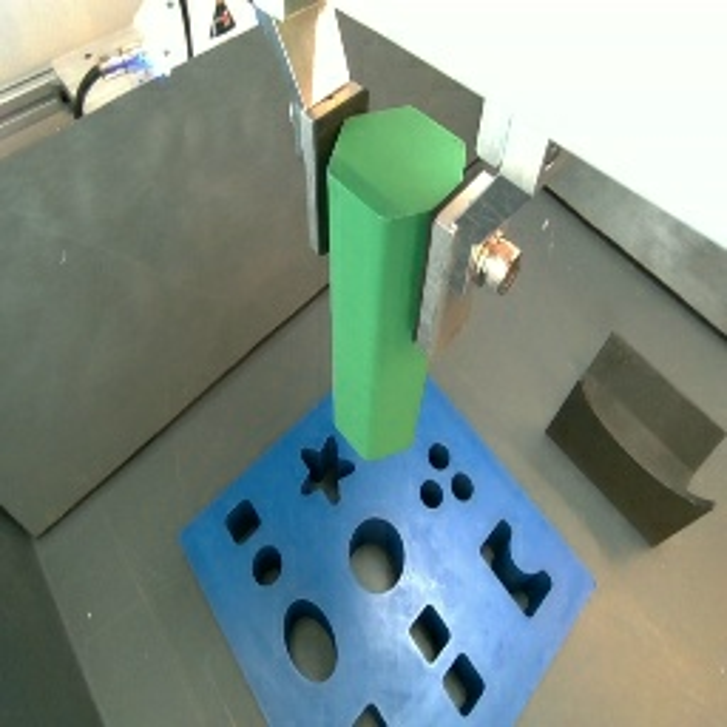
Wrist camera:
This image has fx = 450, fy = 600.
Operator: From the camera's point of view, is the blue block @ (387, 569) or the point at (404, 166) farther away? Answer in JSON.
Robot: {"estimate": "blue block @ (387, 569)"}
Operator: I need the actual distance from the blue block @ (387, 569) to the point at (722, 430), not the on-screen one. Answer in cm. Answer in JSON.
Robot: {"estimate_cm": 33.3}
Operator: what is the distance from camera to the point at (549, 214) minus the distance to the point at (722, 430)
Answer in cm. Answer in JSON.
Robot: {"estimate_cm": 16.2}
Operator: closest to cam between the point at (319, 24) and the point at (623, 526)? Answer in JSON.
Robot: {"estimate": "point at (319, 24)"}
